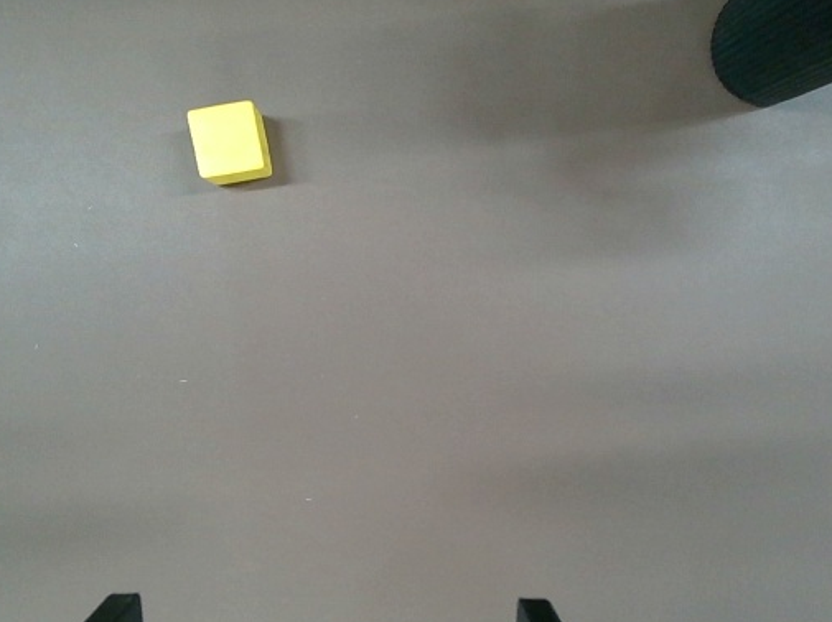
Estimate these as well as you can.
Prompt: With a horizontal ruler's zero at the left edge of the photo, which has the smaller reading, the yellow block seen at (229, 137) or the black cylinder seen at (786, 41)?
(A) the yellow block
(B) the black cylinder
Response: A

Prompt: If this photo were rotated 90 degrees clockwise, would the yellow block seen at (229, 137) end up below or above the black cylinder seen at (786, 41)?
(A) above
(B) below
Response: A

